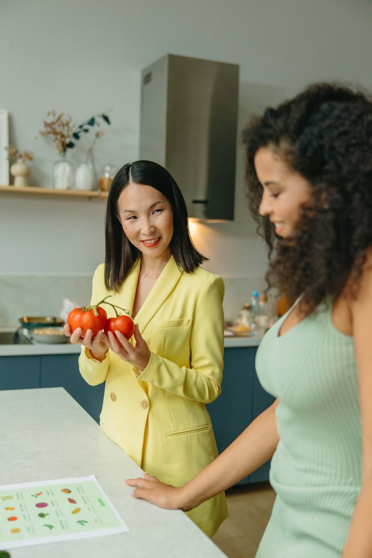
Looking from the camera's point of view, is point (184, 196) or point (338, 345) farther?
point (184, 196)

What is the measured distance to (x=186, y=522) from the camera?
1.08 metres

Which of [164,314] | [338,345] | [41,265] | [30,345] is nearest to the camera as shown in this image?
[338,345]

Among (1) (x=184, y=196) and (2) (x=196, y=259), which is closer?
(2) (x=196, y=259)

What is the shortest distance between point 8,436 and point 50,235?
211 centimetres

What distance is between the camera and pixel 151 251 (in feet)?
5.62

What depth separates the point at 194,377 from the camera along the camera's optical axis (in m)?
1.57

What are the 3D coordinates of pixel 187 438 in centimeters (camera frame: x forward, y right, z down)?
(160, 0, 43)

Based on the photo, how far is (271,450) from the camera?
115cm

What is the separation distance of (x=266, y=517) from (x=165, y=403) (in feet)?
5.68

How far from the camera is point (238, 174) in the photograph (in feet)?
13.0

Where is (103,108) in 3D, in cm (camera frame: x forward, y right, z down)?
(355, -49, -101)

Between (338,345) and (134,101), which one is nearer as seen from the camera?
(338,345)

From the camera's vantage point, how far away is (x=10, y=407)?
1748mm

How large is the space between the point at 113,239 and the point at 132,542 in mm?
1039

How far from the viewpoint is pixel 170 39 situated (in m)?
3.68

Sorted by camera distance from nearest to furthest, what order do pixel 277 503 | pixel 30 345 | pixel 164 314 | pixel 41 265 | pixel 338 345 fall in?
pixel 338 345
pixel 277 503
pixel 164 314
pixel 30 345
pixel 41 265

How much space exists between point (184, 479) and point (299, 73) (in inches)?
128

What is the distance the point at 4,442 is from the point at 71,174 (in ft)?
7.26

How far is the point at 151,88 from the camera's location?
11.4 ft

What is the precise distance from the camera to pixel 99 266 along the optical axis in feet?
6.30

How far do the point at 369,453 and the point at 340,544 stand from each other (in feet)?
0.68

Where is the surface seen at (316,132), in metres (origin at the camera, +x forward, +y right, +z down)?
(0.83, 0.18, -0.20)
